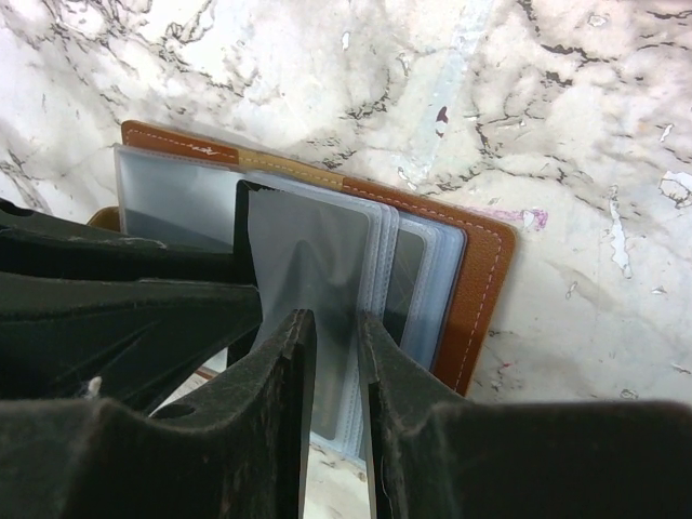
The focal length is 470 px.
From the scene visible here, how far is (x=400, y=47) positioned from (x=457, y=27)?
0.017 m

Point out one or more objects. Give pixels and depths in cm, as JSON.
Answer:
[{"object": "dark flat card", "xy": [408, 276], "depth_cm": 14.5}]

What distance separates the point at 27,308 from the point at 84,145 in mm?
138

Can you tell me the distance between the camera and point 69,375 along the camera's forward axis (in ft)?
0.466

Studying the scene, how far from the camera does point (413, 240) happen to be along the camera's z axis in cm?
14.2

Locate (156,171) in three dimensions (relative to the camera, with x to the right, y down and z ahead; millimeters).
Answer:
(-76, -35, 188)

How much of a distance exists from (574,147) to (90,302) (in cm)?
13.6

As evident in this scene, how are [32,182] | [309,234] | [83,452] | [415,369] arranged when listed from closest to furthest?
[83,452] < [415,369] < [309,234] < [32,182]

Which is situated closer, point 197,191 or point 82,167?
point 197,191

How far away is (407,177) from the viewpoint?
14.4 cm

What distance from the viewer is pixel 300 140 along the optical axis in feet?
0.531

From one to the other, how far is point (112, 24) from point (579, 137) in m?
0.189

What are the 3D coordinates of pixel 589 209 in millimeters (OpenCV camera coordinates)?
(63, -13, 119)

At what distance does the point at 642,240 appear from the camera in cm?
11.5

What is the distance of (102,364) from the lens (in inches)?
5.71

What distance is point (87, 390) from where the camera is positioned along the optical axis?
14.6 centimetres

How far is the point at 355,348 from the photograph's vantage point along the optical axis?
16.1 cm

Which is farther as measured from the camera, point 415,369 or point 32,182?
point 32,182
